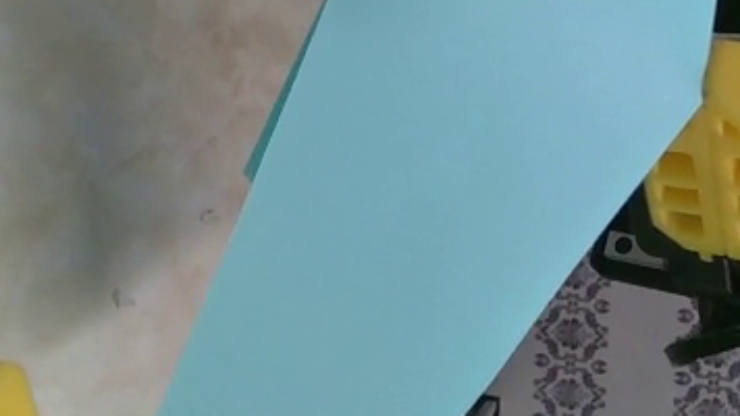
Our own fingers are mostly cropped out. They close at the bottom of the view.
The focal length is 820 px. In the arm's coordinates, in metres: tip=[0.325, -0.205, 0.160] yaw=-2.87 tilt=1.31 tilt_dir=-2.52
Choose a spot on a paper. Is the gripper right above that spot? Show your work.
Paper: pixel (499, 71)
Going straight down, the gripper lands: left of the picture
Gap right in the picture: about 0.072 m
Gap up in the picture: about 0.034 m
Picture right, in the arm's axes = (cos(yaw), sin(yaw)) = (cos(-2.87), sin(-2.87)) = (-0.963, -0.268)
Picture up, in the arm's axes = (-sin(yaw), cos(yaw)) = (0.268, -0.963)
Move = gap right * picture right + gap up * picture up = 0.072 * (-0.963, -0.268) + 0.034 * (0.268, -0.963) = (-0.060, -0.052) m
Target = tip + move = (0.325, -0.205) + (-0.060, -0.052) = (0.265, -0.257) m
Length of the move = sqrt((-0.060)^2 + (-0.052)^2) = 0.079 m
Lined up (within 0.02 m)? 0.079 >= 0.02, so no
